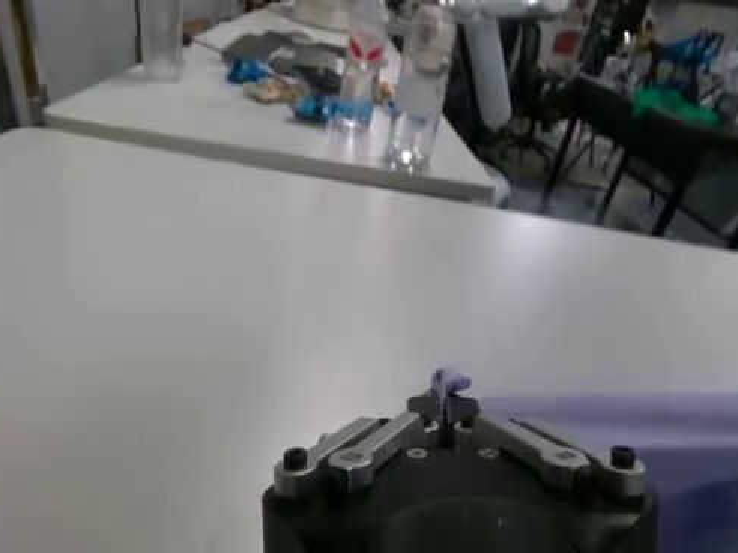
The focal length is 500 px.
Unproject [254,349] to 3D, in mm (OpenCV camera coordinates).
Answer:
(-74, 48, 331)

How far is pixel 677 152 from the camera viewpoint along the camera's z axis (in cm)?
205.9

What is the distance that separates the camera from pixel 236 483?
24.6 cm

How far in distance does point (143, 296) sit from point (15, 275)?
8.3 centimetres

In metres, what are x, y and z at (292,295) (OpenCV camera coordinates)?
(-0.058, 0.015, 0.390)

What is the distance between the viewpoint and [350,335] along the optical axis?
0.36 metres

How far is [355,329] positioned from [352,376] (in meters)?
0.05

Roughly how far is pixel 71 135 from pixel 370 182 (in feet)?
1.14

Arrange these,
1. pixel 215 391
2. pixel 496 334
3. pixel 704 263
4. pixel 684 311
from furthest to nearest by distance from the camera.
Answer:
pixel 704 263, pixel 684 311, pixel 496 334, pixel 215 391

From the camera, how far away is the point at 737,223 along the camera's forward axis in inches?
88.76

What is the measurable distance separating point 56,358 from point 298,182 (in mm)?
337

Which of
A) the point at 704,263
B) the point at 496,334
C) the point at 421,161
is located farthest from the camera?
the point at 421,161

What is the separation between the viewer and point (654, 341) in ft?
1.38

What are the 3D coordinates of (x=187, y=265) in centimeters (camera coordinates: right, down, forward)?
(-14.1, -0.9, 40.1)

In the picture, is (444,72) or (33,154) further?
(444,72)

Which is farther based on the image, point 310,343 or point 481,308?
point 481,308

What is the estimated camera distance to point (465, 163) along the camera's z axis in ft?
2.48

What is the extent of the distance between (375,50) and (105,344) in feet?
2.07

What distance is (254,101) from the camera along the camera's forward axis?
85.8 centimetres

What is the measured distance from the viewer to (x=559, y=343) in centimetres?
39.3

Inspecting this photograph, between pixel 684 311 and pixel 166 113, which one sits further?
pixel 166 113

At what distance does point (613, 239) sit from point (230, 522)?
55.3cm

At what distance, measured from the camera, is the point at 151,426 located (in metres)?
0.27
